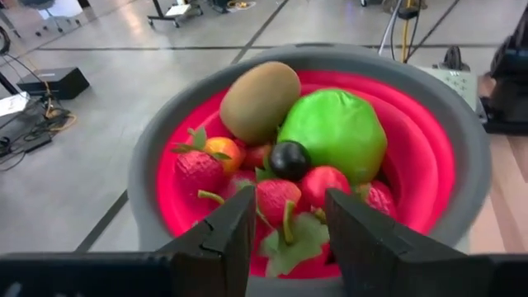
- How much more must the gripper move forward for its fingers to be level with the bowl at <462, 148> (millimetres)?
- 33 mm
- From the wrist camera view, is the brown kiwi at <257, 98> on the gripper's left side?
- yes
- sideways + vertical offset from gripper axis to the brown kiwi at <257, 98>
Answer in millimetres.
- left by 17 mm and up by 25 mm
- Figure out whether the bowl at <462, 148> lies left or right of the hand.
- right
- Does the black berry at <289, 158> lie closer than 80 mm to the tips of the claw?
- yes
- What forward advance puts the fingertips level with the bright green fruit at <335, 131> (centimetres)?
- 6.2 cm
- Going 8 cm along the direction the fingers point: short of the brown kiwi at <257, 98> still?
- yes
